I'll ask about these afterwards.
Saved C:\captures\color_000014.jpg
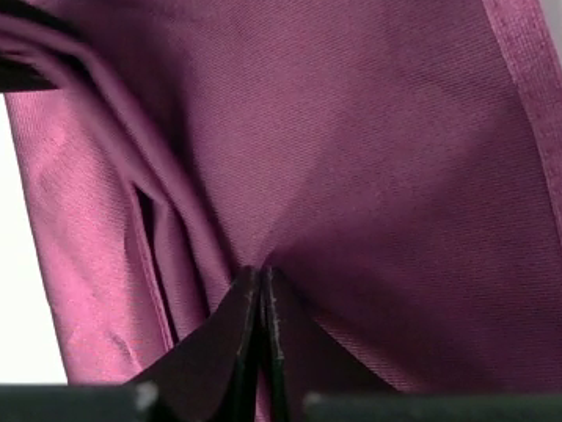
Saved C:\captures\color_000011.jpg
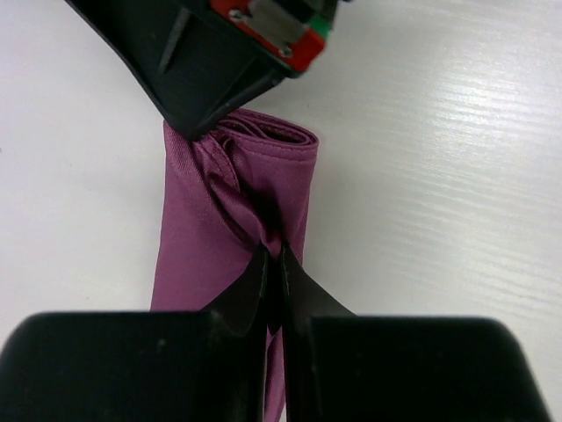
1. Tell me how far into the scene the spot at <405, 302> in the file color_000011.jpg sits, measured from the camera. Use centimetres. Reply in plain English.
Looking through the camera, the spot at <405, 302> in the file color_000011.jpg is about 15.9cm away.
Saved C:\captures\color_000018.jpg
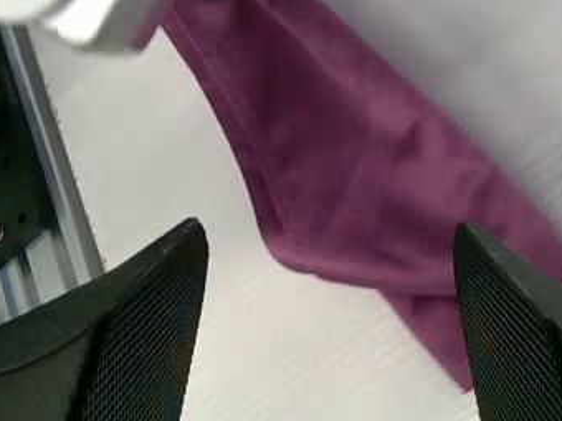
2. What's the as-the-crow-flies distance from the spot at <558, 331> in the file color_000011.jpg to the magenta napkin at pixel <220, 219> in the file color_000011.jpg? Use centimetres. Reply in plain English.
The segment joining the spot at <558, 331> in the file color_000011.jpg and the magenta napkin at pixel <220, 219> in the file color_000011.jpg has a length of 15.3cm.
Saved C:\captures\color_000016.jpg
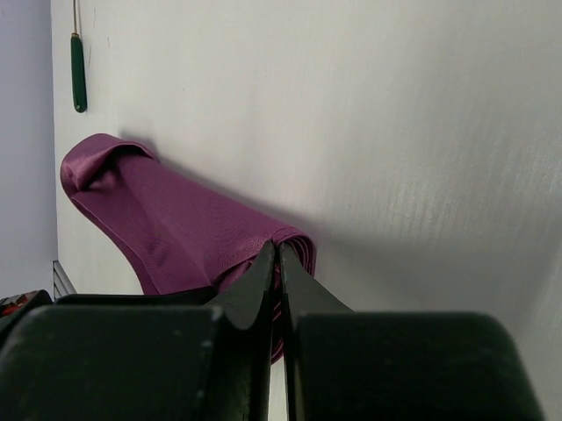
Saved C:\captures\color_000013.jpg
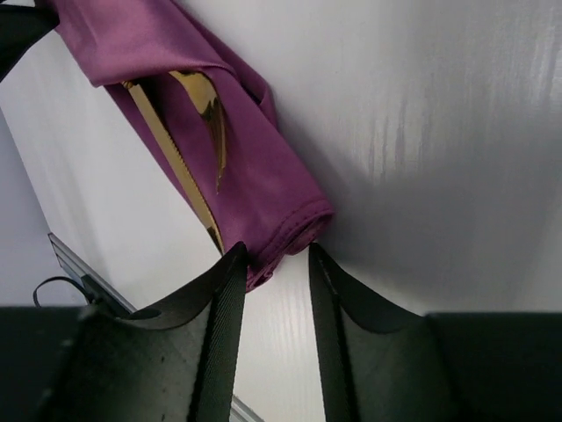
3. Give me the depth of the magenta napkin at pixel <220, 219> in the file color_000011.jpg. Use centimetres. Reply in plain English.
The magenta napkin at pixel <220, 219> in the file color_000011.jpg lies at roughly 15.1cm from the camera.
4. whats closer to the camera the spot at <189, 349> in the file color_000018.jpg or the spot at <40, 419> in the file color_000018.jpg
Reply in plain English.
The spot at <189, 349> in the file color_000018.jpg and the spot at <40, 419> in the file color_000018.jpg differ in depth, and the closer of them is the spot at <40, 419> in the file color_000018.jpg.
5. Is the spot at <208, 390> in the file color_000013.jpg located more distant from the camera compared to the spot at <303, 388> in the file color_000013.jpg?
nope
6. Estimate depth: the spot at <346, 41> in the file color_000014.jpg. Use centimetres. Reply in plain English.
The camera is separated from the spot at <346, 41> in the file color_000014.jpg by 12.4cm.
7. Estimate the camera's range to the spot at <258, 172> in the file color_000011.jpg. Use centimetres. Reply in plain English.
From where the picture was taken, the spot at <258, 172> in the file color_000011.jpg is about 14.5cm away.
